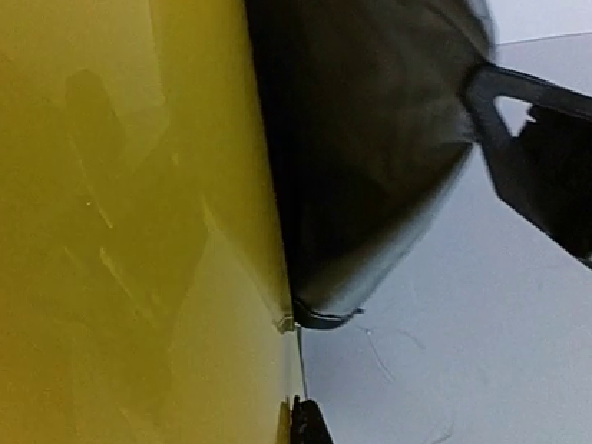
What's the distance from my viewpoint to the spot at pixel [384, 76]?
Approximately 18.0 centimeters
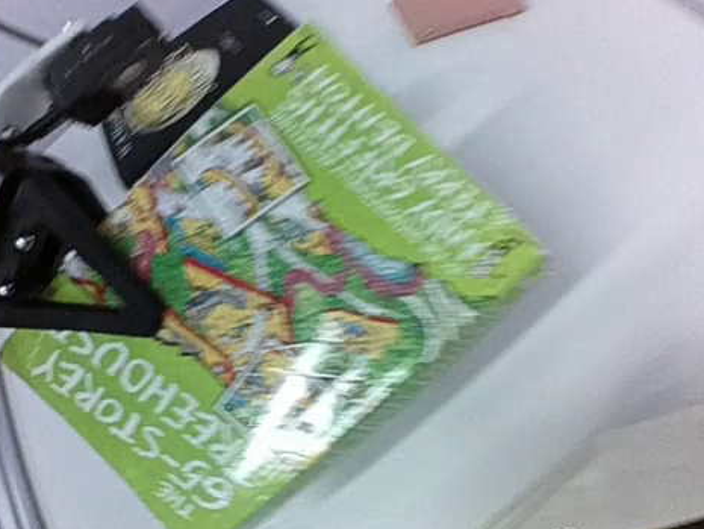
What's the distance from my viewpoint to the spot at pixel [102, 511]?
Approximately 33.2 centimeters
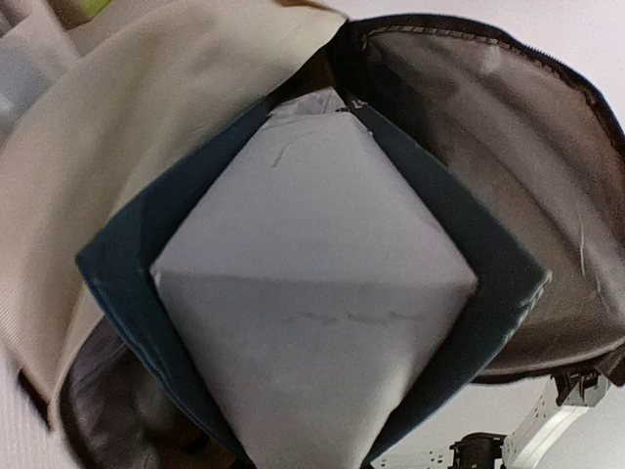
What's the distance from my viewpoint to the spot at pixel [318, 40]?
Approximately 11.3 centimeters
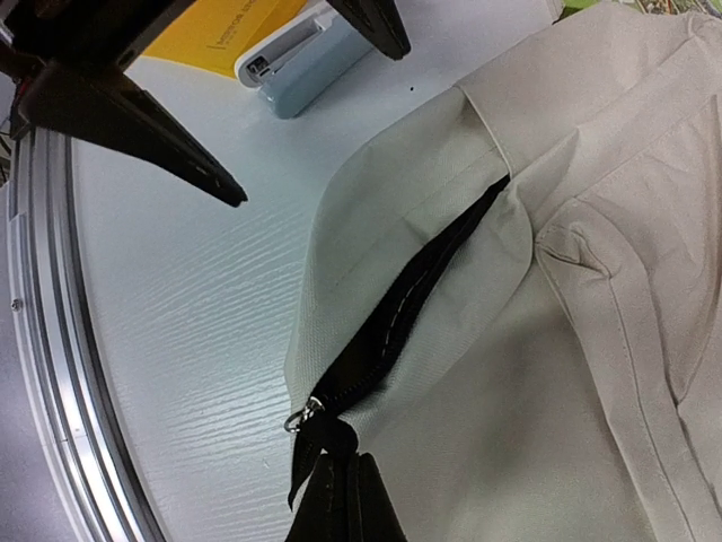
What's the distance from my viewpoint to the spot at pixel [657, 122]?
Approximately 15.5 centimeters
